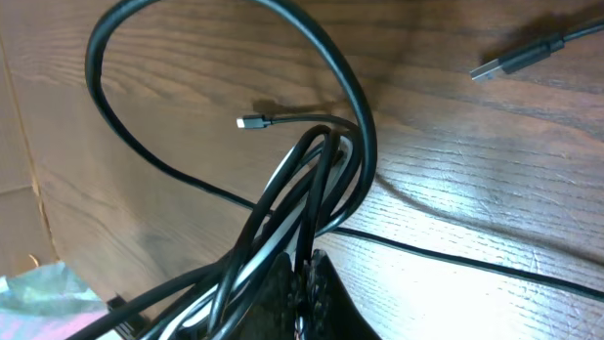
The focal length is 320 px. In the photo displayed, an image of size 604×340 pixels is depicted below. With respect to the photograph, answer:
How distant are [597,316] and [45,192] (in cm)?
93.5

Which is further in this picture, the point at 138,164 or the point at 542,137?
the point at 138,164

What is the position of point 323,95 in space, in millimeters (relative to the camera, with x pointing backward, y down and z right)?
(-215, -51, 15)

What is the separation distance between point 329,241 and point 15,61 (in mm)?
748

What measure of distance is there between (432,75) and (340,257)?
5.62 inches

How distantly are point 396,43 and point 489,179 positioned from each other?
9.0 cm

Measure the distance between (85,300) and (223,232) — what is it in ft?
2.804

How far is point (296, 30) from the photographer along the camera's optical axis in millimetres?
215

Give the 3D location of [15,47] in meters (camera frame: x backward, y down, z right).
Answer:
(-0.593, -0.235, -0.551)

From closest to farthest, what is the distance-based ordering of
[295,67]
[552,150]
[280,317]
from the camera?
1. [280,317]
2. [552,150]
3. [295,67]

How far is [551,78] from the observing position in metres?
0.142

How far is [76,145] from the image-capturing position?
1.718ft

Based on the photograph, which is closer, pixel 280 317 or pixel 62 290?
pixel 280 317

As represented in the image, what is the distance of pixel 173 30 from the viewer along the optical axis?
294 mm

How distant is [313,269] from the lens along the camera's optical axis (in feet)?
0.263

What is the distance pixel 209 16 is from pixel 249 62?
58 mm

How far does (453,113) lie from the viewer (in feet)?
0.559

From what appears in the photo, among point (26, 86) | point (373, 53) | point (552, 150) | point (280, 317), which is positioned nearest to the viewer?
point (280, 317)

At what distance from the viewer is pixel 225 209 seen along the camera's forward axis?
0.315m

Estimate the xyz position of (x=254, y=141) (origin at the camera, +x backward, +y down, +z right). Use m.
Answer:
(-0.266, -0.024, -0.040)

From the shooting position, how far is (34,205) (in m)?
0.751

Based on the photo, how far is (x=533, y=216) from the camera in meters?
0.160
